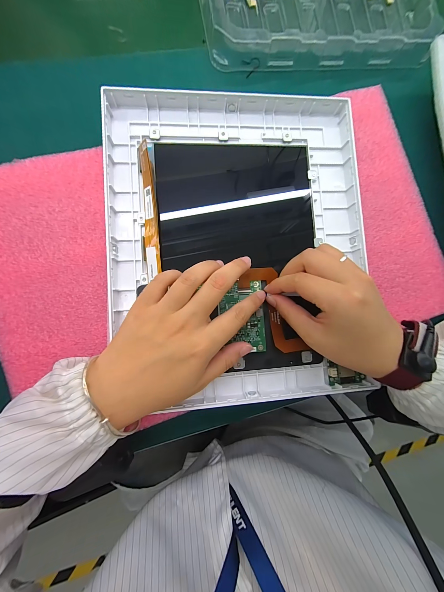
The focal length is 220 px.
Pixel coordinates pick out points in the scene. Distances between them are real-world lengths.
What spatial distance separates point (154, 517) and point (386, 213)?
0.406m

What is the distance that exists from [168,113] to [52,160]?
0.423 feet

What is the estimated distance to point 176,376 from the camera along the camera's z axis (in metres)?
0.166

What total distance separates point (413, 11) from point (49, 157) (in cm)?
51.5

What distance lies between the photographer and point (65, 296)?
0.727 ft

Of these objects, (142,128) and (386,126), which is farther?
(386,126)

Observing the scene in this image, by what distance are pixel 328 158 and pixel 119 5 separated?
1.653 ft

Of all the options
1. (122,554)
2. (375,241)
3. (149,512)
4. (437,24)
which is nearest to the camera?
(122,554)

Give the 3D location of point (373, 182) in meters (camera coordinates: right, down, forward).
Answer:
(0.183, -0.136, 0.268)

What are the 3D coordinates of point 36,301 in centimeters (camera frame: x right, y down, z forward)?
(-18.2, 0.5, 21.9)

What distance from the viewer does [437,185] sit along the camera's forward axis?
11.11 inches

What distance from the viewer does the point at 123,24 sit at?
420 millimetres

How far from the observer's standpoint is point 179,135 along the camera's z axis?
0.757ft

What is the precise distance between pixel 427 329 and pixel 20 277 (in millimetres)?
364

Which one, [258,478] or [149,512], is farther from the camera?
[258,478]

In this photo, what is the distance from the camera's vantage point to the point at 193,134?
0.233 meters

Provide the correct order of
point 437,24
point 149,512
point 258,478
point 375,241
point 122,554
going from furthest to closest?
point 437,24, point 375,241, point 258,478, point 149,512, point 122,554

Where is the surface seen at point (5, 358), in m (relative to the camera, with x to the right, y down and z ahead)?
(-0.205, 0.059, 0.212)

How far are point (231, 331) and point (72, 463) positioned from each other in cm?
13.7

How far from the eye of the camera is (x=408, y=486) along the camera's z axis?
435mm

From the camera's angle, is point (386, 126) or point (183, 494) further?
point (386, 126)

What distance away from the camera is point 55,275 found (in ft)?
0.727

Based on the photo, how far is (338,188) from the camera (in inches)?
9.92
